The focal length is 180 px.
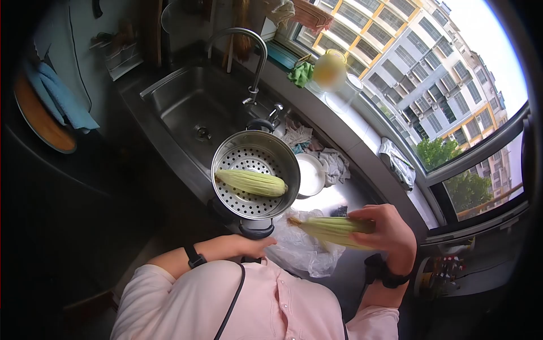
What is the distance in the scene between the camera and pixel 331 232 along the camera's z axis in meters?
0.315

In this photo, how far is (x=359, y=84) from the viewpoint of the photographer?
54.9 centimetres

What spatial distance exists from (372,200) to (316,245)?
42.2cm

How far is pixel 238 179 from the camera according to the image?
1.519 feet

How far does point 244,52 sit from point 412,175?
3.079 feet

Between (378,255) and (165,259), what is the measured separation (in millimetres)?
425

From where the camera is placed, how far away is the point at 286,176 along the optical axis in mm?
536

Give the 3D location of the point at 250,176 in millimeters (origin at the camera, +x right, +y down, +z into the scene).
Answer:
(-51, 44, 463)

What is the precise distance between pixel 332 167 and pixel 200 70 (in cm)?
89.9

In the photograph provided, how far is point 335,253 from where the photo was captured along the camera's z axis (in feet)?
1.635

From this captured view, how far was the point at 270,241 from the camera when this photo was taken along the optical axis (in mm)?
434

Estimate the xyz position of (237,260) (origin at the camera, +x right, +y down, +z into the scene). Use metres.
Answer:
(-0.071, 0.224, 0.343)

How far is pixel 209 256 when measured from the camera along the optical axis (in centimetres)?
30.5

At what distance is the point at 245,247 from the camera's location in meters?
0.359

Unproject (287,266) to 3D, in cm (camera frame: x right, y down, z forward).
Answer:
(6.4, 37.2, 53.3)

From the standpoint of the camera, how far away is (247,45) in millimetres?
600
